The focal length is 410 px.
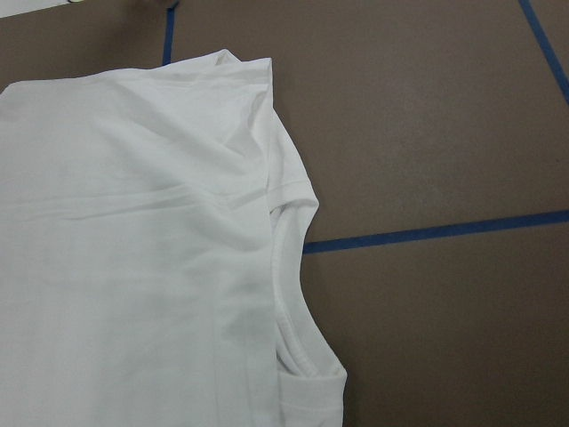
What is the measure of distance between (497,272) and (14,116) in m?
0.526

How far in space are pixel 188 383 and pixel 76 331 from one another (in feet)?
0.366

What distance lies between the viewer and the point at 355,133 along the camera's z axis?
1.294 ft

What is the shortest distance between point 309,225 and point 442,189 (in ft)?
0.387

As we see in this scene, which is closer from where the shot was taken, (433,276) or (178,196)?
(433,276)

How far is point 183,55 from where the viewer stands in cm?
48.5

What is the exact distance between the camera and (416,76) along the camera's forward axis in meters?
0.414

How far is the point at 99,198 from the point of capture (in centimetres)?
40.5

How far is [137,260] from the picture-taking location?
1.200 feet

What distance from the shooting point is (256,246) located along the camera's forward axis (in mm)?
349

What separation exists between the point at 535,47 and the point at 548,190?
16.4cm

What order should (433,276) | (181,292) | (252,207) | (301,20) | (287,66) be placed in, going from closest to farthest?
(433,276)
(181,292)
(252,207)
(287,66)
(301,20)

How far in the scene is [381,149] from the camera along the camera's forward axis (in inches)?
15.03

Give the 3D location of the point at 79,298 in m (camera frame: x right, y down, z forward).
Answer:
(-0.179, 0.075, 0.357)

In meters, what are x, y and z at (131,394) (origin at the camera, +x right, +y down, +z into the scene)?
(-0.119, 0.140, 0.315)

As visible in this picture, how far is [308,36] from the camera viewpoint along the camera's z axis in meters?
0.464

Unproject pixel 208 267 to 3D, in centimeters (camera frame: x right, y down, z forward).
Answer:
(-6.6, 4.7, 34.9)

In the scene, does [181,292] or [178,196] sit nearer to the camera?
[181,292]

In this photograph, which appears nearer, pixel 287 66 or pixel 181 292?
pixel 181 292

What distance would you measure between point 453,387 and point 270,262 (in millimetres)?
162

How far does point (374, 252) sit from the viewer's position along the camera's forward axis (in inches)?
13.34

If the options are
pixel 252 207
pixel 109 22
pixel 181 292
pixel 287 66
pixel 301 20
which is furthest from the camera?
pixel 109 22

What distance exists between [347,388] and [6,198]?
38.2 cm
